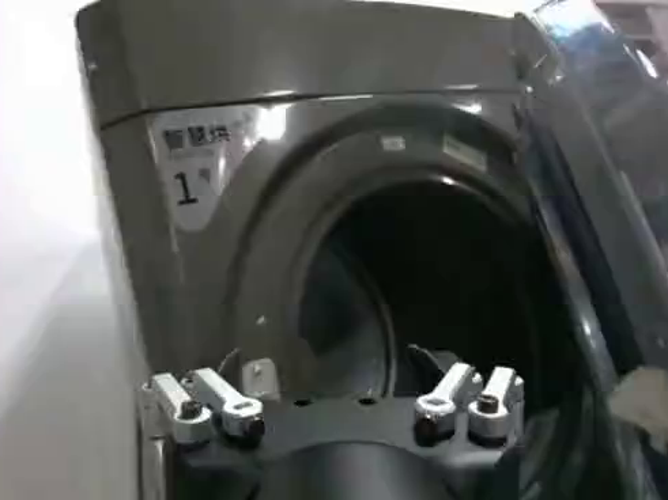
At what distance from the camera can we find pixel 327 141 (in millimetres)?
497

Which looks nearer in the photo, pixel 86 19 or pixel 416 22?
pixel 86 19

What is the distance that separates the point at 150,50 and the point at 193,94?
2.29 inches

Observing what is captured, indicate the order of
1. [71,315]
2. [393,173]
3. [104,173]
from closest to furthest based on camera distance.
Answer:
1. [104,173]
2. [393,173]
3. [71,315]

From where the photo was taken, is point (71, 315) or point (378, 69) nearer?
point (378, 69)

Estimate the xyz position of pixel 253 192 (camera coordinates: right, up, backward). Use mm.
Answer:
(-80, 57, -440)

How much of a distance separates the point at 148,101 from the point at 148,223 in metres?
0.119

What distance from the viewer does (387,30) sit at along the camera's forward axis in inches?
22.74

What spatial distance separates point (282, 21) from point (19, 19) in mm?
832

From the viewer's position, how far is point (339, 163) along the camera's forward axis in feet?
1.642

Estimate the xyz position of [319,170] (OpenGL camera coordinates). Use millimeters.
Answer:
(-17, 86, -486)

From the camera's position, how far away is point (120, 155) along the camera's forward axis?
0.407 metres

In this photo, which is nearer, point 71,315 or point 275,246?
point 275,246

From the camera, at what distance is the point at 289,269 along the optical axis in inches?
17.56

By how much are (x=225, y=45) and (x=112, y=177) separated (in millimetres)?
182

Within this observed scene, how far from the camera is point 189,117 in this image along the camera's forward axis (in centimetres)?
42.6

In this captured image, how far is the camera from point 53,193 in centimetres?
91.6

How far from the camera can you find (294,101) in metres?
0.486

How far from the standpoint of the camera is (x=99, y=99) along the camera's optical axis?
0.416 meters

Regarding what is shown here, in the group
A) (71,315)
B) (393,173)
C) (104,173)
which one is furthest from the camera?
(71,315)

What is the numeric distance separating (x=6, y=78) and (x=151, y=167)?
2.632 ft

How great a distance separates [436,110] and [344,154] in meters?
0.153

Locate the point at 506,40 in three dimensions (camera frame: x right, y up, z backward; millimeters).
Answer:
(264, 323, -704)
